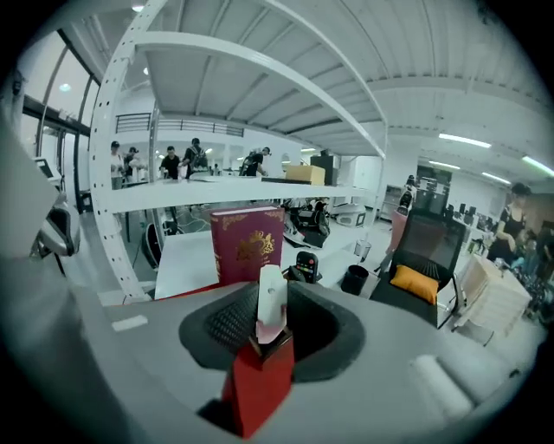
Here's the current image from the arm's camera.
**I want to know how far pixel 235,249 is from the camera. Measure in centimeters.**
25.9 cm

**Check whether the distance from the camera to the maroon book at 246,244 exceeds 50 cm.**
no

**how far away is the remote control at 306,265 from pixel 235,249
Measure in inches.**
5.7 in

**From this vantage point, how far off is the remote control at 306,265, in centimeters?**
22.8 cm

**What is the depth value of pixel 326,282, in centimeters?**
110.4 cm

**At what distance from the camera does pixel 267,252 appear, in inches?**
12.2 in

